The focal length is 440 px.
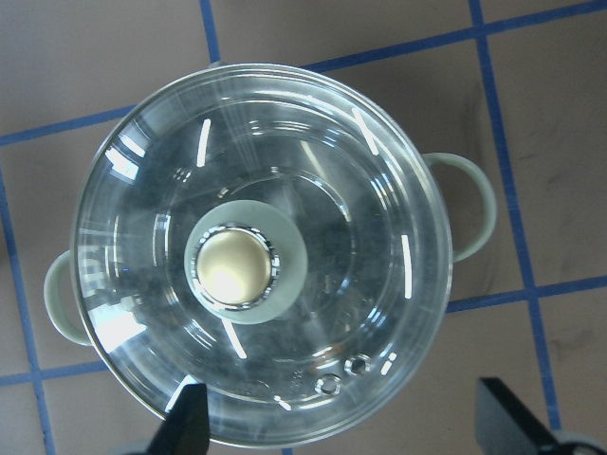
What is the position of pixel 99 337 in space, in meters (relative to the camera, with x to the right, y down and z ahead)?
(-0.141, 0.076, 0.294)

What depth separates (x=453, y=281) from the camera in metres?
0.392

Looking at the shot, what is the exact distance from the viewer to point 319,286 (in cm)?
33.3

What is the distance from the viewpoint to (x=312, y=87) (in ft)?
0.903

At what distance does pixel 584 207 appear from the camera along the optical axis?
0.378m

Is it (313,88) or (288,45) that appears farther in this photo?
(288,45)

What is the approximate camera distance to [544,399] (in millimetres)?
385

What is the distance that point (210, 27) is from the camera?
0.415m

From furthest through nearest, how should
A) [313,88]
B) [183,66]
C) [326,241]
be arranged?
[183,66]
[326,241]
[313,88]

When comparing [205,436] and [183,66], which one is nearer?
[205,436]

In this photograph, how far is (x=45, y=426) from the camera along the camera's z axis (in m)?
0.444

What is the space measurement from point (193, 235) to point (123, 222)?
0.078 m

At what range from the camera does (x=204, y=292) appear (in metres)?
0.240

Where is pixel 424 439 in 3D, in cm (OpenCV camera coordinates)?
(10.4, 19.5, 39.7)

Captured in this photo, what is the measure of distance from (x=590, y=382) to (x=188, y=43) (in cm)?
47.9

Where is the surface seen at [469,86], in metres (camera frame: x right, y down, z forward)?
(0.142, -0.123, 0.390)

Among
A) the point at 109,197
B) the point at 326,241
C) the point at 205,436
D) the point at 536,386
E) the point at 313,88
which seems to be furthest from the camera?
the point at 536,386

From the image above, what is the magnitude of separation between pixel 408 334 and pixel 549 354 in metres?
0.183

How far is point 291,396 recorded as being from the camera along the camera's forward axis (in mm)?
296

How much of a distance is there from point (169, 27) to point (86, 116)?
11.8cm

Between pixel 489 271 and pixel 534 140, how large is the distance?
0.398 feet

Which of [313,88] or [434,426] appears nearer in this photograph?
[313,88]
